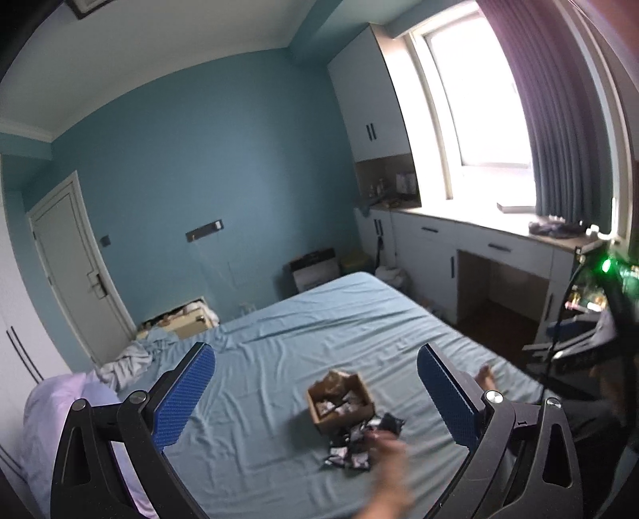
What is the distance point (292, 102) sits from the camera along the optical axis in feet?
6.038

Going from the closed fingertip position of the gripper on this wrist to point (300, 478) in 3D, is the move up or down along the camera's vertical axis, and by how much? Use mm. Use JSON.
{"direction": "down", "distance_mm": 501}

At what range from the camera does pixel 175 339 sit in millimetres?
1236

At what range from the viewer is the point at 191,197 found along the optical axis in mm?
1768

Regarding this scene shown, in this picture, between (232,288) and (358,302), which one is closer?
(358,302)

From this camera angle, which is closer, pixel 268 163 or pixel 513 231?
pixel 513 231

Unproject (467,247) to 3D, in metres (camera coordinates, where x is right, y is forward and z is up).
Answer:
(0.841, 1.195, 0.138)

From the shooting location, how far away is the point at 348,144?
2108 millimetres

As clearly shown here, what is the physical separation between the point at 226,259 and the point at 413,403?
177.2 cm

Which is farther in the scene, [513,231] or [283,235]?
[283,235]

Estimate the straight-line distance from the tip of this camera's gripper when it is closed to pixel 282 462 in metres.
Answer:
0.637

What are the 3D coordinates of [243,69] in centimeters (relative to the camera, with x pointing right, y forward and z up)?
(-67.0, 160.6, 184.9)

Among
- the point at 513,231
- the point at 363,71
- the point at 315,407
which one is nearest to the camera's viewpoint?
the point at 315,407

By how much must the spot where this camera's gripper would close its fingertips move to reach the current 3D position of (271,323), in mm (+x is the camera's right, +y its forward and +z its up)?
(-225, 1069, -218)

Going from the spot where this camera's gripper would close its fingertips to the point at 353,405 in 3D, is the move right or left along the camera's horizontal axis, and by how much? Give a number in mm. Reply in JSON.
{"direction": "right", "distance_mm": 109}

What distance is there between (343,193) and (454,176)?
3.358 ft

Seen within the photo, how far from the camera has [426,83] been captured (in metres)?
1.287

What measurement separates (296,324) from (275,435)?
22.81 inches

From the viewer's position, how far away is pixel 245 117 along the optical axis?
69.02 inches

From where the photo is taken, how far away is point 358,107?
5.757 feet

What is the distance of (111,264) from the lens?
1.616 metres

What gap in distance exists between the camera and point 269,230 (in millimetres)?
2038

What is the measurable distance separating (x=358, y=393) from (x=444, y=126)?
1809 mm

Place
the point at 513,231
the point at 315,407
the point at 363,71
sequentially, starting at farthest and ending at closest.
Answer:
the point at 363,71
the point at 513,231
the point at 315,407

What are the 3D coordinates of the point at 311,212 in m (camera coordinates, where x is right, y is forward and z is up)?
(-0.049, 2.134, 0.527)

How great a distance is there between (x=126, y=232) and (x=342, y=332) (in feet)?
6.291

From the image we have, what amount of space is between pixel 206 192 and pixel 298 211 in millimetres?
807
